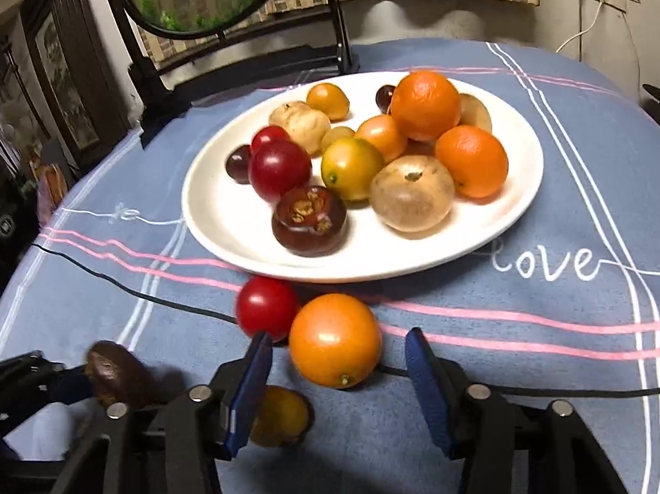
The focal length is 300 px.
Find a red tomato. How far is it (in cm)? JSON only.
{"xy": [272, 132], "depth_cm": 19.0}
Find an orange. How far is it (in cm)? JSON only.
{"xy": [334, 342], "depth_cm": 10.2}
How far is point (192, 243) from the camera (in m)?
0.196
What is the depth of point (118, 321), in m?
0.169
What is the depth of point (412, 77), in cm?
14.7
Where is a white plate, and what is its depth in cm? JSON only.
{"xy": [224, 213], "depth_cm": 19.1}
